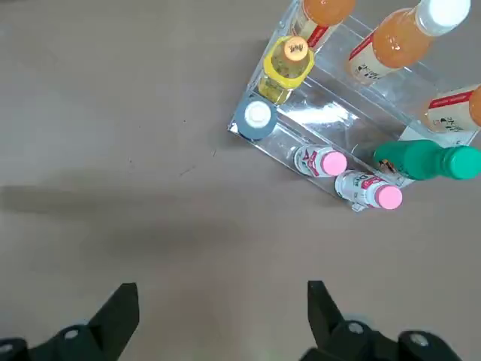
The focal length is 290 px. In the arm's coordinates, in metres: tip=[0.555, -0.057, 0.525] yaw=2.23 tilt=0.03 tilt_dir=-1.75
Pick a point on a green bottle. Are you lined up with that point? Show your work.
Green bottle: pixel (419, 159)
Spot straight below the gripper: (242, 183)
Gap right in the picture: about 0.271 m
Gap up in the picture: about 0.057 m
Picture right, in the arm's axes = (cos(yaw), sin(yaw)) = (cos(2.23), sin(2.23)) = (-0.612, 0.790)
Picture up, in the arm's axes = (-sin(yaw), cos(yaw)) = (-0.790, -0.612)
Move = gap right * picture right + gap up * picture up = 0.271 * (-0.612, 0.790) + 0.057 * (-0.790, -0.612) = (-0.211, 0.179) m
Target = tip + move = (0.555, -0.057) + (-0.211, 0.179) = (0.344, 0.122) m
Distance to move = sqrt((-0.211)^2 + 0.179^2) = 0.277 m
Lined up (within 0.02 m)? 0.277 >= 0.02, so no
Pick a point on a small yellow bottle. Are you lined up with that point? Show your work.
Small yellow bottle: pixel (289, 60)
Spot straight below the gripper: (242, 183)
Gap right in the picture: about 0.064 m
Gap up in the picture: about 0.178 m
Picture right, in the arm's axes = (cos(yaw), sin(yaw)) = (cos(2.23), sin(2.23)) = (-0.612, 0.790)
Picture up, in the arm's axes = (-sin(yaw), cos(yaw)) = (-0.790, -0.612)
Move = gap right * picture right + gap up * picture up = 0.064 * (-0.612, 0.790) + 0.178 * (-0.790, -0.612) = (-0.180, -0.058) m
Target = tip + move = (0.555, -0.057) + (-0.180, -0.058) = (0.375, -0.115) m
Distance to move = sqrt((-0.180)^2 + (-0.058)^2) = 0.189 m
Lined up (within 0.02 m)? 0.189 >= 0.02, so no
